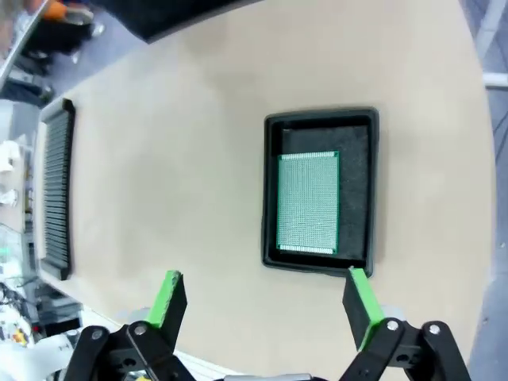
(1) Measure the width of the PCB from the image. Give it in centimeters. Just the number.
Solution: 7.7
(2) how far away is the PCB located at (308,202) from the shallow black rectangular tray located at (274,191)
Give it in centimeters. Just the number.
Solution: 4.5
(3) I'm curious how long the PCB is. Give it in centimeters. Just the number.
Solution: 12.3
